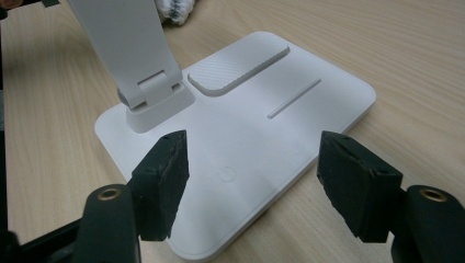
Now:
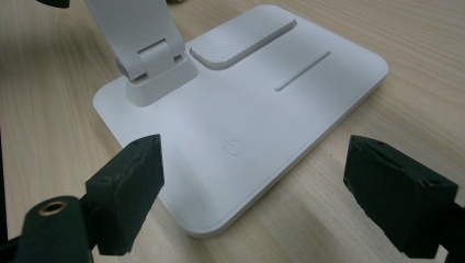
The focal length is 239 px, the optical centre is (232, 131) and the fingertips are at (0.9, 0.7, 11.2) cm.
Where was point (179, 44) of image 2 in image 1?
[176, 74]
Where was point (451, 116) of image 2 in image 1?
[435, 143]
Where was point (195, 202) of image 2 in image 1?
[191, 228]
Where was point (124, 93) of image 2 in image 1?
[124, 120]
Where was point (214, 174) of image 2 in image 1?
[209, 200]
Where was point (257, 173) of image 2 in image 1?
[249, 200]
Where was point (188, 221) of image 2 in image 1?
[183, 249]
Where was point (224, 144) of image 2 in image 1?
[218, 171]
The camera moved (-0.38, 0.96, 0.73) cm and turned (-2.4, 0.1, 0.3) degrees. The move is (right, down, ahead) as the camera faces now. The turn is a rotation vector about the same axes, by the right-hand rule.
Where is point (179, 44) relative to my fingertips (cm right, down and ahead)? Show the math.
In image 1: (176, 74)
Lens distortion: small
Without the rotation = (176, 74) rotated by (2.4, -0.1, -0.3) degrees = (175, 64)
Shift in y = 64 - 44 = 20 px
Pixels from centre = 64 - 131 = -67 px
Depth = (focal length · move down - pixels from centre · move ahead) / shift = (239 · 0.96 - (-67) · 0.73) / 20 = (229.44 - (-48.91)) / 20 = 278.35 / 20 = 13.9 cm
Right of the camera = (x - centre x) · depth / focal length = (179 - 232) · 13.9 / 239 = -3.1 cm
Down from the camera = (y - centre y) · depth / focal length = (44 - 131) · 13.9 / 239 = -5.1 cm
From the fingertips = (right, down, depth) - fingertips = (-3.1, -5.1, 13.9) - (0.9, 0.7, 11.2) = (-4.0, -5.8, 2.7) cm
Would closing now pinch that exact spot? no
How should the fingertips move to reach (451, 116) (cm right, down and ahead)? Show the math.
In image 1: (435, 143)
Lens distortion: small
Without the rotation = (435, 143) rotated by (2.4, -0.1, -0.3) degrees = (434, 132)
Shift in x = 434 - 451 = -17 px
Pixels from centre = 434 - 232 = 202 px
Depth = (focal length · move right - pixels from centre · move ahead) / shift = (239 · (-0.38) - 202 · 0.73) / (-17) = (-90.82 - 147.46) / (-17) = -238.28 / (-17) = 14.0 cm
Right of the camera ≈ 13.0 cm
Down from the camera ≈ -0.9 cm
From the fingertips = (right, down, depth) - fingertips = (13.0, -0.9, 14.0) - (0.9, 0.7, 11.2) = (12.1, -1.6, 2.8) cm
Would closing now pinch that exact spot? no
